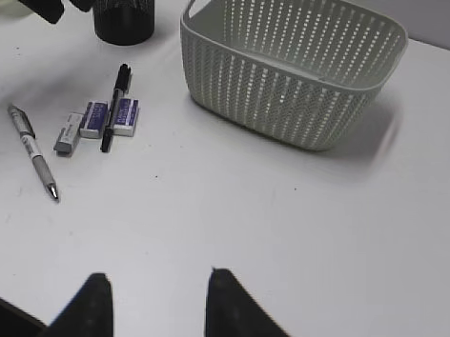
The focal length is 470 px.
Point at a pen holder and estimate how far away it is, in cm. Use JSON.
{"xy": [125, 21], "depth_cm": 55.9}
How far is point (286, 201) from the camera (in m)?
0.43
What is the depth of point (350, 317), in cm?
36.2
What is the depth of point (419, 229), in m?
0.42
